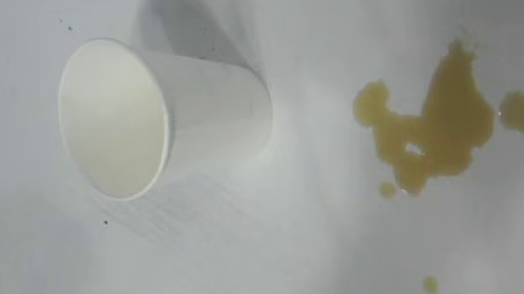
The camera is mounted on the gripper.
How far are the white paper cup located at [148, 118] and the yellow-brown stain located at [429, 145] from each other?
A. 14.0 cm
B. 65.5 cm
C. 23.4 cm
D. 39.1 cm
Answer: A
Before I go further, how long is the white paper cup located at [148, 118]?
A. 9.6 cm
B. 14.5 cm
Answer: A
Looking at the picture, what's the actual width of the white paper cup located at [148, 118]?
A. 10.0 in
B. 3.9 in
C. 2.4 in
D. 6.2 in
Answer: C
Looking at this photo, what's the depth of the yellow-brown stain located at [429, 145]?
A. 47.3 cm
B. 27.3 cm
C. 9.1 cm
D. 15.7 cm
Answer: B
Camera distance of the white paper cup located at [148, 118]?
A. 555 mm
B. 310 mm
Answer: B
